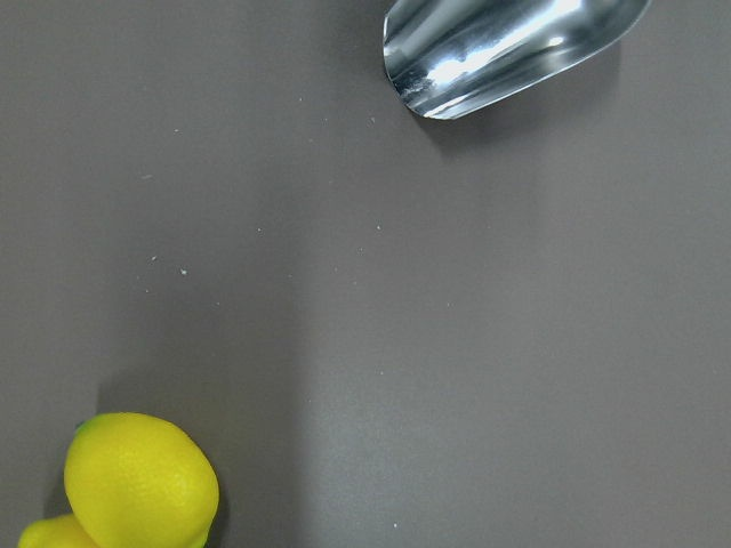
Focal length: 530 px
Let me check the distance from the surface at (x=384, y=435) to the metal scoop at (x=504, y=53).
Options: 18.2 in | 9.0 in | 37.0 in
9.0 in
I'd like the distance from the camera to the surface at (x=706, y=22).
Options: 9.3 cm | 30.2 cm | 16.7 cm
30.2 cm
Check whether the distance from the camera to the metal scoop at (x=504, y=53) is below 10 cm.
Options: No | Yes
No
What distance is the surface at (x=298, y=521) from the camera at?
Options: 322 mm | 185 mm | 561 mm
322 mm
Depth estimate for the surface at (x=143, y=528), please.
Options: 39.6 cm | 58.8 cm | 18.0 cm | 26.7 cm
26.7 cm
